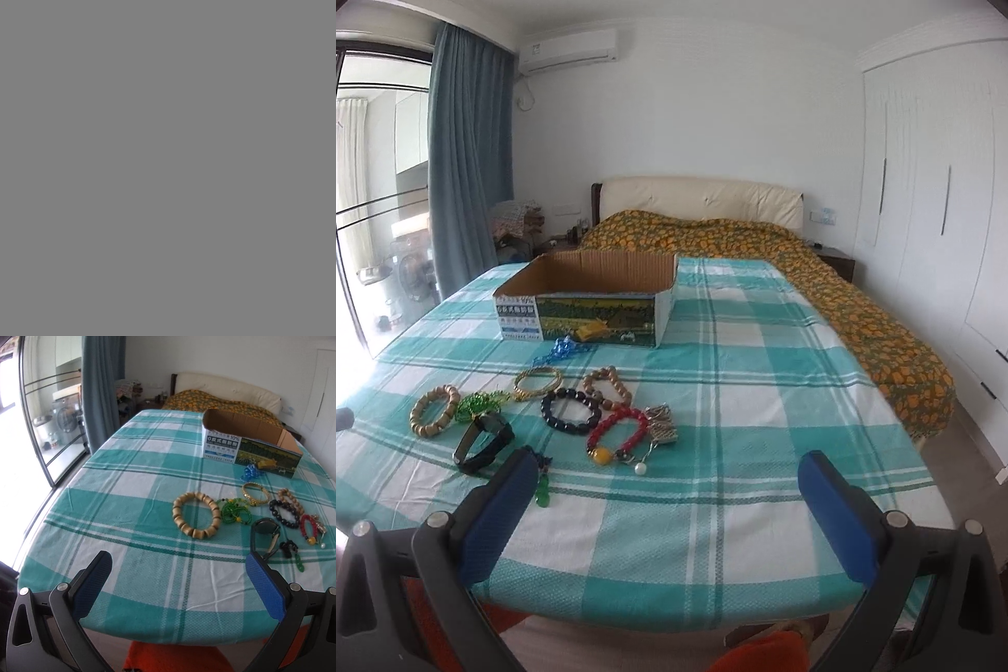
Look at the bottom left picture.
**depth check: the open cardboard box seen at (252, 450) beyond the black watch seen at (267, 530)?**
Yes

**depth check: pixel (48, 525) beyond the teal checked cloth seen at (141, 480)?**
No

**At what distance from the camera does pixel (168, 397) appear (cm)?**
214.7 cm

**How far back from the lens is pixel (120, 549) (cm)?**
21.8 cm

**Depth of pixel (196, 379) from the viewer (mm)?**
1757 mm

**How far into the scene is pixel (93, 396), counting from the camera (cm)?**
129.3 cm

